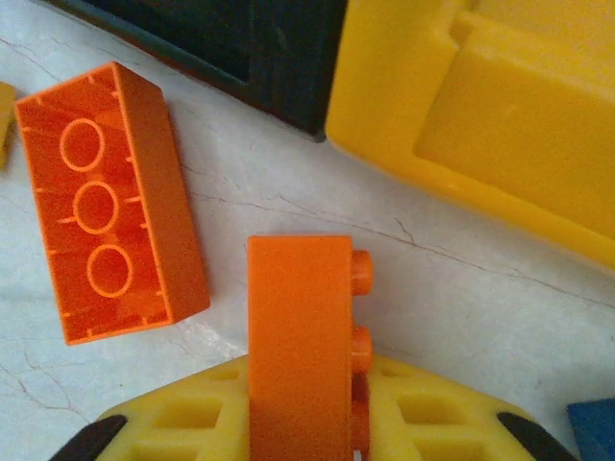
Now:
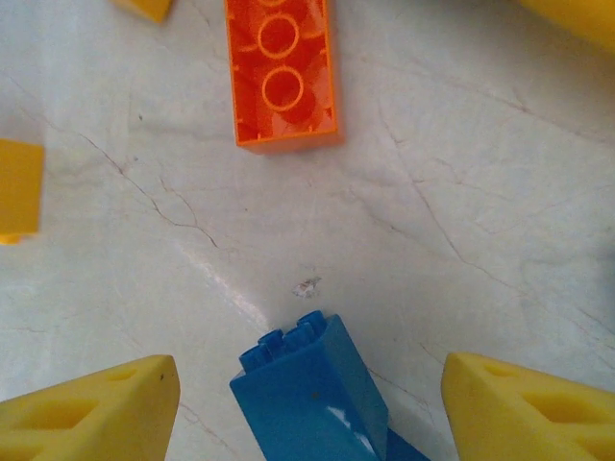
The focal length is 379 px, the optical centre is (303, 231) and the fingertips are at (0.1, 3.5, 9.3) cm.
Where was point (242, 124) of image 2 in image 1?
[70, 318]
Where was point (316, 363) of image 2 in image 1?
out of view
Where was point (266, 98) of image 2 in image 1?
[92, 282]
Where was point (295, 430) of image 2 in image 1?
out of view
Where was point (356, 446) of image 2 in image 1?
out of view
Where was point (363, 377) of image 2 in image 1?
out of view
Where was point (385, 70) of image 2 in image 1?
[248, 210]
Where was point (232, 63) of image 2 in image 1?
[48, 247]
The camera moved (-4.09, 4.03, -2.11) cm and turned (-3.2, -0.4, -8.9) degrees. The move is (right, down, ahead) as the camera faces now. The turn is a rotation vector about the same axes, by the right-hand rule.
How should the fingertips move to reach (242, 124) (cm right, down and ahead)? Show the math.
Match in image 1: (70, 318)
Lens distortion: small
Without the rotation = (70, 318) rotated by (3.2, 0.4, 8.9) degrees = (67, 260)
Disparity in x = 67 - 242 = -175 px
Pixels from centre = 67 - 303 = -236 px
Depth = (focal length × move right - pixels from centre × move ahead) / disparity = (379 × (-4.09) - (-236) × (-2.11)) / (-175) = (-1550.11 - 497.96) / (-175) = -2048.07 / (-175) = 11.7 cm
Right of the camera = (x - centre x) × depth / focal length = (242 - 303) × 11.7 / 379 = -1.9 cm
Down from the camera = (y - centre y) × depth / focal length = (124 - 231) × 11.7 / 379 = -3.3 cm
Offset = (right, down, depth) - fingertips = (-1.9, -3.3, 11.7) - (0.1, 3.5, 9.3) = (-2.0, -6.8, 2.4) cm
Between the fingers? no
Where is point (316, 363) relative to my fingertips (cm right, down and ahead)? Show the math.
Match in image 1: out of view, so can't triangulate
Estimated depth ≈ 10.4 cm
Right of the camera = (x - centre x) × depth / focal length = (316 - 303) × 10.4 / 379 = 0.4 cm
Down from the camera = (y - centre y) × depth / focal length = (363 - 231) × 10.4 / 379 = 3.6 cm
Offset = (right, down, depth) - fingertips = (0.4, 3.6, 10.4) - (0.1, 3.5, 9.3) = (0.3, 0.1, 1.1) cm
Between the fingers? maybe
